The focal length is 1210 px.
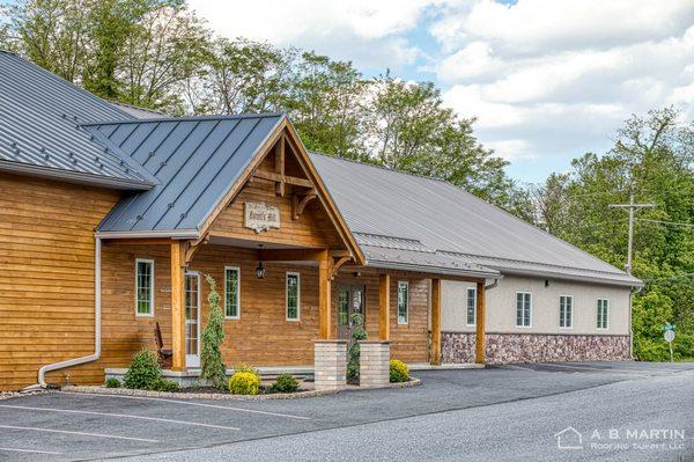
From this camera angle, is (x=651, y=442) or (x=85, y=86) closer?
(x=651, y=442)

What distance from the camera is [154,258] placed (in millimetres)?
24469

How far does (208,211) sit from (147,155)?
3403 millimetres

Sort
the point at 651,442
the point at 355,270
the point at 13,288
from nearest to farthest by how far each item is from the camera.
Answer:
the point at 651,442 → the point at 13,288 → the point at 355,270

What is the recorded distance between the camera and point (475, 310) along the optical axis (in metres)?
35.5

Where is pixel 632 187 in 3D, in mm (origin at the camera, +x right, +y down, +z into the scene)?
(15991, -2465, 68062)

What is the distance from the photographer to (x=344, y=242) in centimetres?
2614

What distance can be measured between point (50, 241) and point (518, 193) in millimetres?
54488

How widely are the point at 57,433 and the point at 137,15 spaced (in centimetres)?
3834

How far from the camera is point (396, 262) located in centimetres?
2950

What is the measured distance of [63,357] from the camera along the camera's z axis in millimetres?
22484

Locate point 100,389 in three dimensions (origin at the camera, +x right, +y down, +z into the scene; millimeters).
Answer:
(-4413, 2832, 21688)

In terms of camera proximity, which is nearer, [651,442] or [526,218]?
[651,442]

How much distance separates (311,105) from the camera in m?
58.2

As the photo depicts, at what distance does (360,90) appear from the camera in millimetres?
61531

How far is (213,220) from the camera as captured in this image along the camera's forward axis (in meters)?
22.1

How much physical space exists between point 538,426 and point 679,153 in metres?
59.6

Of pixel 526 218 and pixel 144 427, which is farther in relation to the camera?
pixel 526 218

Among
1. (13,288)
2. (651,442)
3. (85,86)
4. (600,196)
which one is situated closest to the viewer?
(651,442)

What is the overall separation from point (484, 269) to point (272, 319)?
7.59 m

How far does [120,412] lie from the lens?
18.7 meters

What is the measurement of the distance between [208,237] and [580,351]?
24.7 meters

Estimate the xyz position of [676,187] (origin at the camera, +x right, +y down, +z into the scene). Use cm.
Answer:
(1846, -247, 6806)
